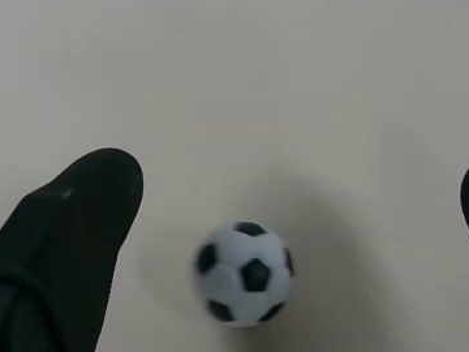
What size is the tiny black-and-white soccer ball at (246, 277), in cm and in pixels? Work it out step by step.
True span ≈ 2.3 cm
Endpoints: (221, 227), (267, 320)
Apparent span = √((267 - 221)² + (320 - 227)²) = 104 px
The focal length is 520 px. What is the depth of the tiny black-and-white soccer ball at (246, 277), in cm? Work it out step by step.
Distance = focal length × true span / apparent span = 520 × 2.3 / 104 = 11.5 cm
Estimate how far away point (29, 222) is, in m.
0.07
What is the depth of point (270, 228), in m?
0.12
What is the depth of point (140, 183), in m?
0.10
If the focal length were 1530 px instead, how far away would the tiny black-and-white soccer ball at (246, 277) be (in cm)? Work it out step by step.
Distance = focal length × true span / apparent span = 1530 × 2.3 / 104 = 33.8 cm
